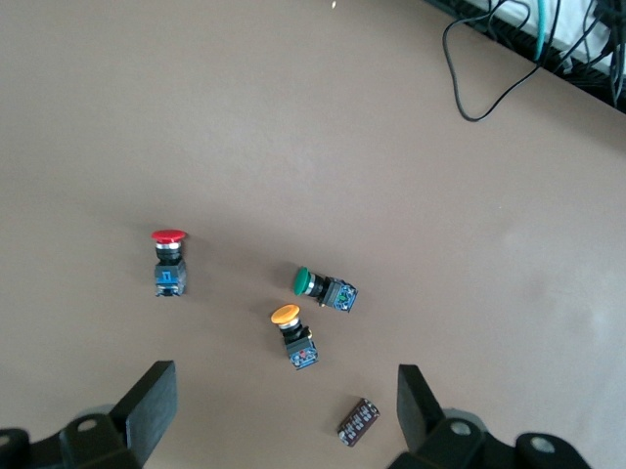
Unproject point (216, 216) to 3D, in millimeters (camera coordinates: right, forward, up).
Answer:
(-127, 486, 25)

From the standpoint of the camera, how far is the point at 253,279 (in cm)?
50.3

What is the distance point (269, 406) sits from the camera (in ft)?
1.738

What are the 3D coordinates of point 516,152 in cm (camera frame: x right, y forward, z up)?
(28.3, 52.9, 11.7)

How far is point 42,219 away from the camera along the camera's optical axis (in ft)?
1.505

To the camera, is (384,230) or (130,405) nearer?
(130,405)

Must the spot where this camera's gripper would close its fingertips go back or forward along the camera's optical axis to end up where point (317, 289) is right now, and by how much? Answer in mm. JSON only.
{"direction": "forward", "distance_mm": 325}

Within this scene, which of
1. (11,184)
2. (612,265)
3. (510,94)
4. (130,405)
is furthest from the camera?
(612,265)

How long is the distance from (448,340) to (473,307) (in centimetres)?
6.1

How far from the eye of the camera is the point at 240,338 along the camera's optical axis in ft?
1.677

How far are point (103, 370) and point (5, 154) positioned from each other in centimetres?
29.2

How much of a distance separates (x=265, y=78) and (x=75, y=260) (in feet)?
1.080

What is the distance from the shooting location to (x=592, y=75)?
51.6 cm

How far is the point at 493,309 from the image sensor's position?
0.556 meters

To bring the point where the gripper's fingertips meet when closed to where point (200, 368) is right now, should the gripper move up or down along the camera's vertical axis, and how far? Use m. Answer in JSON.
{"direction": "down", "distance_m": 0.120}

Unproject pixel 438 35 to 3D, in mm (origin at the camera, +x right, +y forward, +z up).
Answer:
(162, 493, 264)

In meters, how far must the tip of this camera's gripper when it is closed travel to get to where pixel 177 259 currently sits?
0.345

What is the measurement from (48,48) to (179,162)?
193mm

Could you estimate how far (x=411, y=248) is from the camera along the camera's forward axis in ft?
1.728

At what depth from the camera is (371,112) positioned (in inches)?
19.47

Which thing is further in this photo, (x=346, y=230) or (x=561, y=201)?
(x=561, y=201)

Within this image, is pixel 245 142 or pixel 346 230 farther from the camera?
pixel 346 230

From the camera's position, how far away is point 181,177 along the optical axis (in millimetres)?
474

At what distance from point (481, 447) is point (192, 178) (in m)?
0.445

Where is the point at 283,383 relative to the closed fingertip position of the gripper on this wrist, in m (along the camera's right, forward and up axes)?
(-0.034, 0.364, -0.147)

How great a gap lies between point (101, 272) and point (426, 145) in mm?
455

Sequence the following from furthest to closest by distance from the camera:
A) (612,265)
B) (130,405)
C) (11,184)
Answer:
(612,265), (11,184), (130,405)
